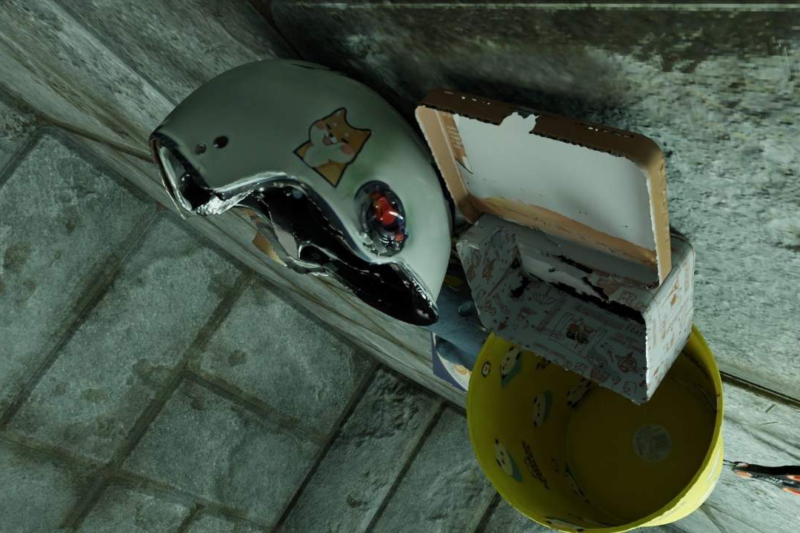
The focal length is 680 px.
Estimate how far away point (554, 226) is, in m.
0.476
